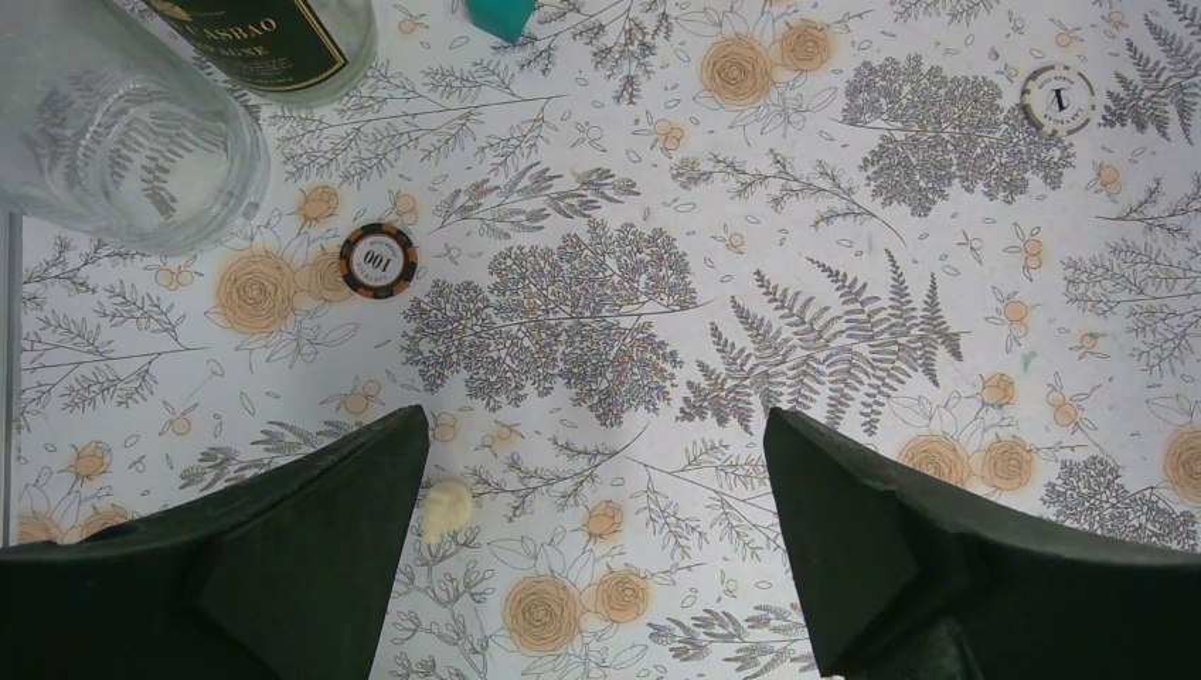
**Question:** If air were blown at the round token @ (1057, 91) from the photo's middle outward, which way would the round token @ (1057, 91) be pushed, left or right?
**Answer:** Right

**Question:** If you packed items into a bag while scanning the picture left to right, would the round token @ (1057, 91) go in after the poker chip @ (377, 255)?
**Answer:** Yes

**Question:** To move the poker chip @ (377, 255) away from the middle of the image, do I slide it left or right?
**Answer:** Left

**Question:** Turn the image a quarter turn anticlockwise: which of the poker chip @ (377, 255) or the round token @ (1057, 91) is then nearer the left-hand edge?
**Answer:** The round token

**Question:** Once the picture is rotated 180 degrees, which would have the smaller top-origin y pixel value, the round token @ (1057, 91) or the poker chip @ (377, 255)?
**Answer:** The poker chip

